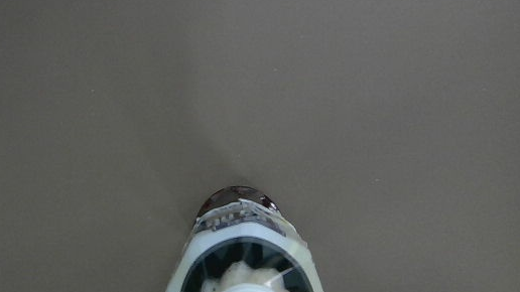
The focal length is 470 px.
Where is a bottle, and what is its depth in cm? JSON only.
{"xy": [246, 289], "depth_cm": 15.5}
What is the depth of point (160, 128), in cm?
35.6
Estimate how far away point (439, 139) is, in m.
0.35
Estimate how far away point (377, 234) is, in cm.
34.3
